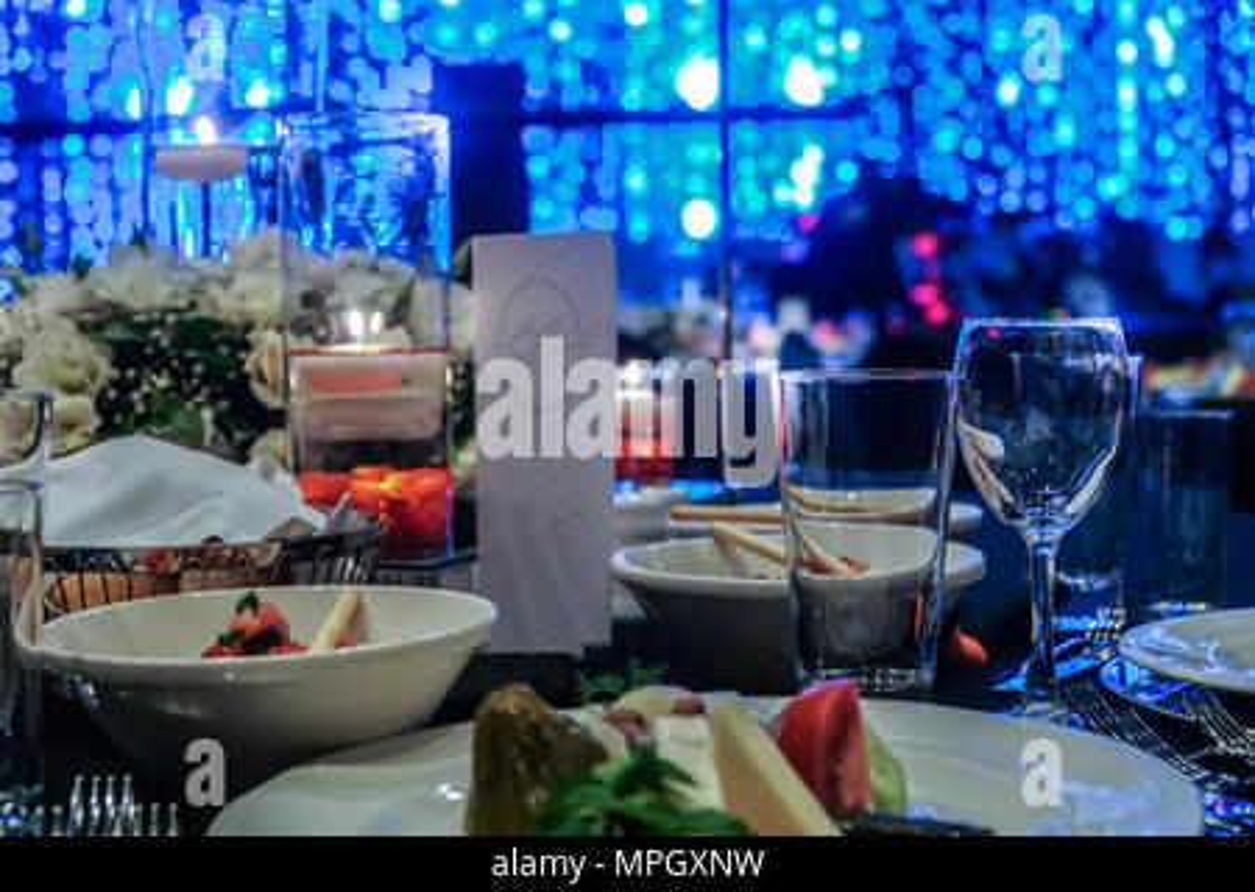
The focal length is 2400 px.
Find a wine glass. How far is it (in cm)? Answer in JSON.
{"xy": [1041, 447], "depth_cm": 95.0}
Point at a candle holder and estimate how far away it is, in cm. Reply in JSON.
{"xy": [372, 316], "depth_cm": 120.9}
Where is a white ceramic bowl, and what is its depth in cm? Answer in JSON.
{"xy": [271, 687], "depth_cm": 84.1}
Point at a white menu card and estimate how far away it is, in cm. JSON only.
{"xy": [545, 472], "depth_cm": 108.4}
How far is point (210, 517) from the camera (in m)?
1.036
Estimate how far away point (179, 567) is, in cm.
98.5
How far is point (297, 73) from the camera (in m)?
1.366
